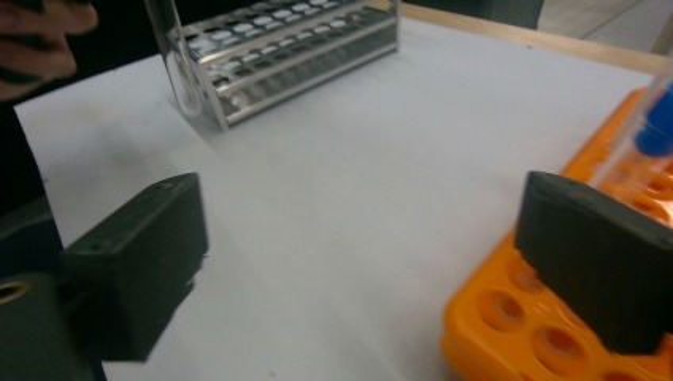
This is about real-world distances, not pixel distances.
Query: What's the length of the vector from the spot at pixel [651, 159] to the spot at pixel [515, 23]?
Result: 1982 millimeters
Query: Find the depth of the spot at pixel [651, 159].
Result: 110 millimeters
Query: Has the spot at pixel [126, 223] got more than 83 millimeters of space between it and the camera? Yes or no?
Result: No
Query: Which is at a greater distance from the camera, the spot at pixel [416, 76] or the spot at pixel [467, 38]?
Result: The spot at pixel [467, 38]
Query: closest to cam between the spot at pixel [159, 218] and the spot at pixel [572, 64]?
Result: The spot at pixel [159, 218]
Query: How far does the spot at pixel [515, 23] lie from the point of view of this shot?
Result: 1723 millimeters
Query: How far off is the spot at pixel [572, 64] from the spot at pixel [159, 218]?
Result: 438 millimeters
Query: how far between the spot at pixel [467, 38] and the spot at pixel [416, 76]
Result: 119 millimeters
